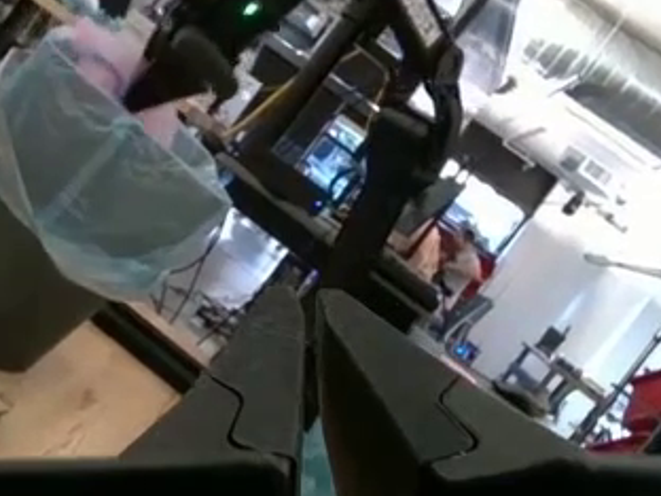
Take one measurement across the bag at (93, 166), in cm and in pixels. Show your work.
Real size ≈ 11.2 cm
Endpoints: (31, 229), (139, 121)
Size in the image = √((139 − 31)² + (229 − 121)²) = 153 px
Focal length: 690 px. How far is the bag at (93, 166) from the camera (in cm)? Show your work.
Distance = focal length × real size ÷ size in the image = 690 × 11.2 ÷ 153 = 50.5 cm
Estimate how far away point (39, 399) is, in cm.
56.5
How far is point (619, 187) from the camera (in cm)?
387.7
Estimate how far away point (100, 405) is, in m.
0.622
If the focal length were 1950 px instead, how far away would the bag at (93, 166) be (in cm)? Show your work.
Distance = focal length × real size ÷ size in the image = 1950 × 11.2 ÷ 153 = 142.7 cm
